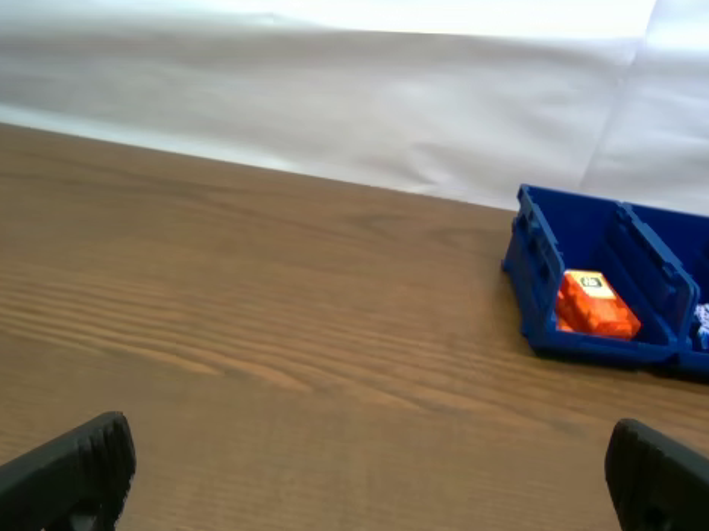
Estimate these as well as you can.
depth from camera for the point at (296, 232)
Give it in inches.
19.7
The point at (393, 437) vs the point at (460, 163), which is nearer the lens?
point at (393, 437)
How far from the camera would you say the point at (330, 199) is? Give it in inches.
22.5
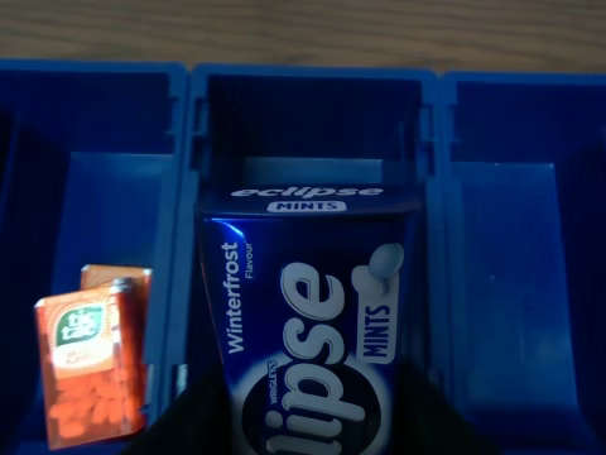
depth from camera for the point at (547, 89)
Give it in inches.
6.7
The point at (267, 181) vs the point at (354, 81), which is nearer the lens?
point at (354, 81)
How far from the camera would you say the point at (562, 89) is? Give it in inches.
6.7
